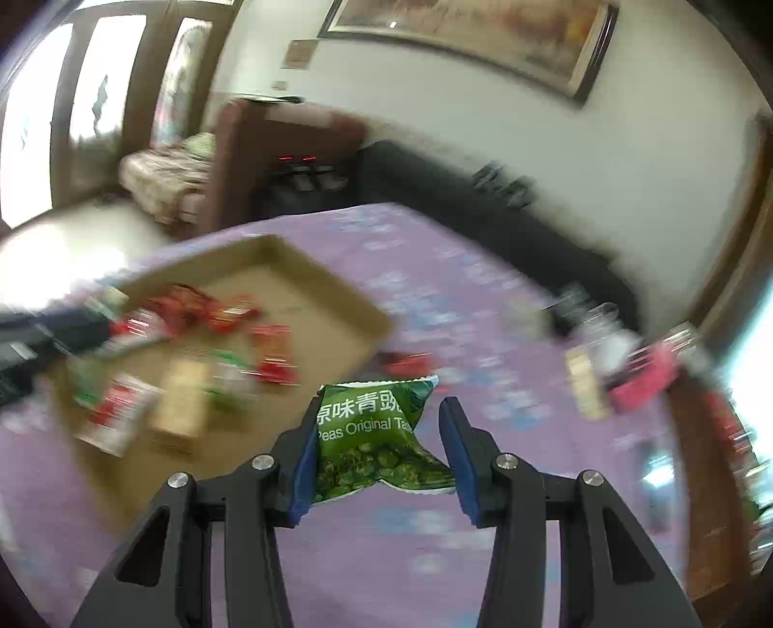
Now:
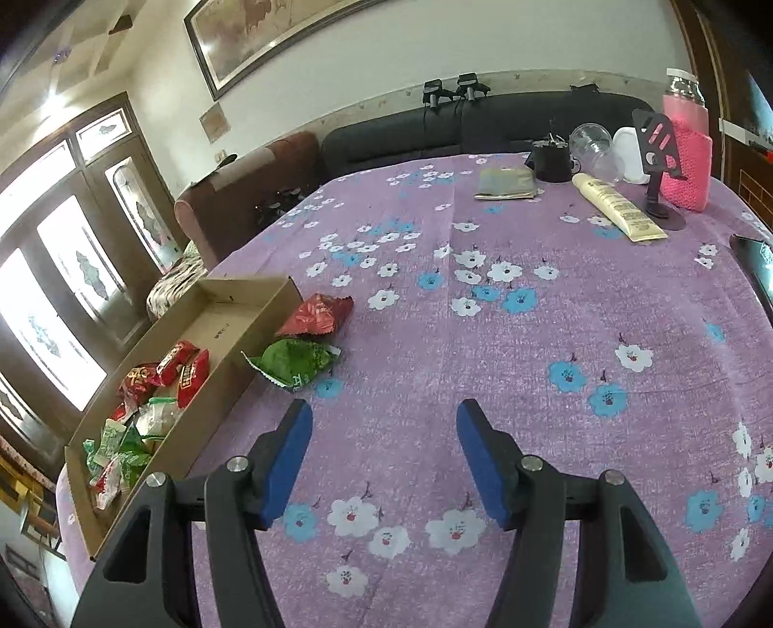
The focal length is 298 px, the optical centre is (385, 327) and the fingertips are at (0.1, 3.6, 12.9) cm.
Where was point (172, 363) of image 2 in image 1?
[238, 315]
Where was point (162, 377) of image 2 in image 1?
[224, 325]
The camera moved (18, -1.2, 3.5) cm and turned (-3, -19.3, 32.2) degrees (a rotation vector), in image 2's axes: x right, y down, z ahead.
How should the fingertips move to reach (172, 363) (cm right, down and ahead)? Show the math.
Match in image 1: (238, 315)
Lens distortion: too large to triangulate
Estimated depth ≈ 24.9 cm
Right of the camera ≈ -22.1 cm
Down from the camera ≈ 3.8 cm
Offset = (right, down, depth) - fingertips = (-22.1, 3.8, 24.9) - (0.1, 3.6, 12.9) = (-22.2, 0.2, 12.0) cm
Between the fingers? no
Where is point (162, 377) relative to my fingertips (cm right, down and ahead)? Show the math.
Match in image 1: (224, 325)
Lens distortion: too large to triangulate
Estimated depth ≈ 23.4 cm
Right of the camera ≈ -22.4 cm
Down from the camera ≈ 5.0 cm
Offset = (right, down, depth) - fingertips = (-22.4, 5.0, 23.4) - (0.1, 3.6, 12.9) = (-22.5, 1.4, 10.5) cm
Between the fingers? no
